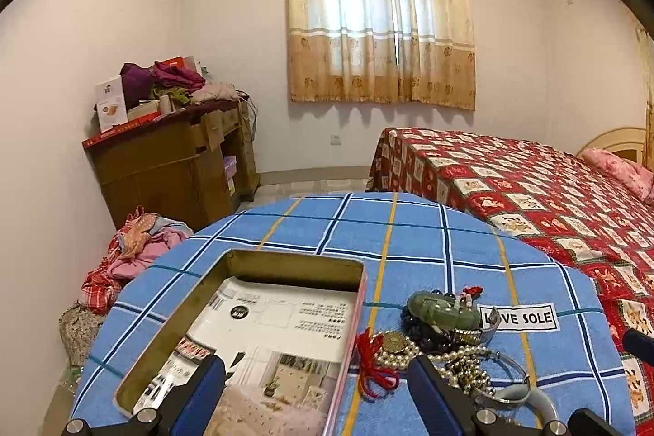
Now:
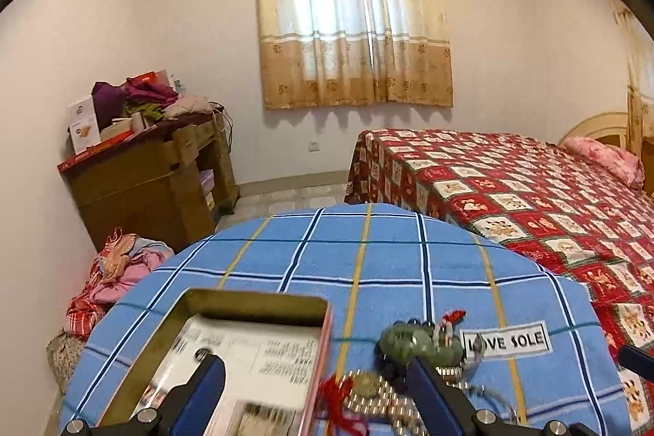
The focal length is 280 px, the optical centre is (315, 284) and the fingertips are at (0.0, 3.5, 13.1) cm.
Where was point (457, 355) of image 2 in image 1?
[475, 321]
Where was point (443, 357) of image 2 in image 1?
[464, 320]
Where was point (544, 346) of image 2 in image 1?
[553, 325]
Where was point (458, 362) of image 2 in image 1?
[477, 327]
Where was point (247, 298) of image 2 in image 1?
[287, 260]
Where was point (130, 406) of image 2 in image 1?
[163, 357]
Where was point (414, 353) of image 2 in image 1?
[438, 314]
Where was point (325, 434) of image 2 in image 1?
[356, 385]
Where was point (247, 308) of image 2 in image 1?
[285, 270]
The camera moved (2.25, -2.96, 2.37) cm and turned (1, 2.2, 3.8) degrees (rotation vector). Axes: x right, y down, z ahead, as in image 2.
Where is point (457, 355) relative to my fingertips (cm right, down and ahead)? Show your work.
Same point in image 1: (475, 321)
Lens distortion: too large to triangulate
Estimated depth ≈ 19.4 cm
Right of the camera ≈ 11.1 cm
Down from the camera ≈ 5.6 cm
From the fingertips = (right, down, depth) - fingertips = (11.1, 5.6, 19.4) - (0.0, 3.5, 13.1) = (11.1, 2.1, 6.3) cm
Between the fingers? no
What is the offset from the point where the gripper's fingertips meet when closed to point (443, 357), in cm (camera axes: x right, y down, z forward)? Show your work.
Same point in image 1: (464, 320)
Lens distortion: too large to triangulate
Estimated depth ≈ 19.1 cm
Right of the camera ≈ 9.7 cm
Down from the camera ≈ 5.6 cm
From the fingertips = (right, down, depth) - fingertips = (9.7, 5.6, 19.1) - (0.0, 3.5, 13.1) = (9.7, 2.1, 6.0) cm
Between the fingers? no
